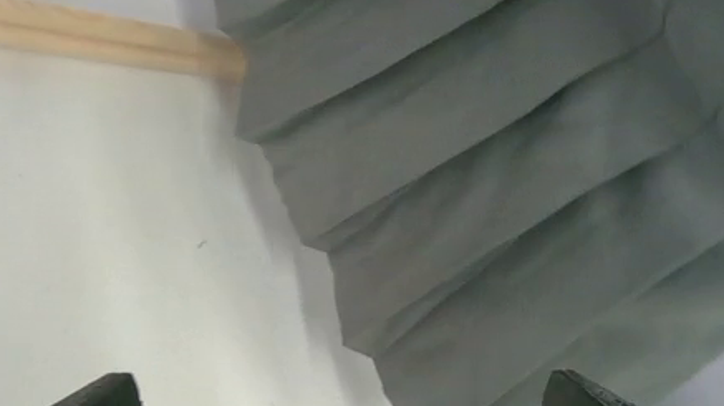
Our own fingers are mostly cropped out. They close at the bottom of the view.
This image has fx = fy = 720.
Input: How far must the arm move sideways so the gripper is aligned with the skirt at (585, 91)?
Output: 116 millimeters to the right
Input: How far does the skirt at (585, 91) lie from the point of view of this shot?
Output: 343 millimeters
